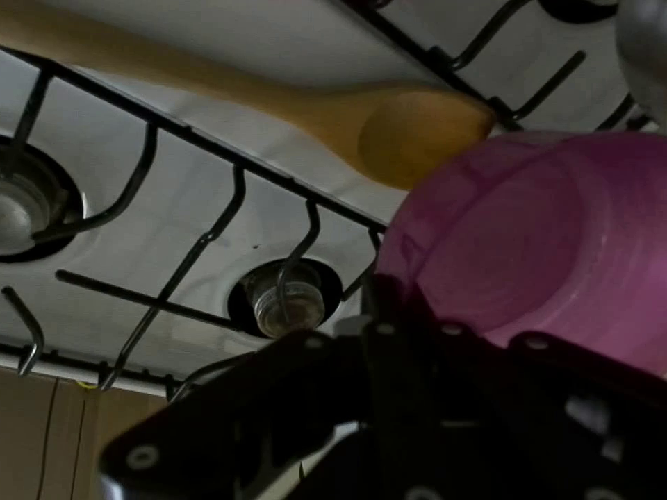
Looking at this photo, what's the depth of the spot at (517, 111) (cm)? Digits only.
35.8
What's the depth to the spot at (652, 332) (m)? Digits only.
0.198
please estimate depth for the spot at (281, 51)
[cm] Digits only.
27.7
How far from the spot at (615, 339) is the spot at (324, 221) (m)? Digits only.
0.228
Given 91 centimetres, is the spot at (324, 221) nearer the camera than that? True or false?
True
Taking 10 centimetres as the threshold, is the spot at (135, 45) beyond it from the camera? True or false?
True
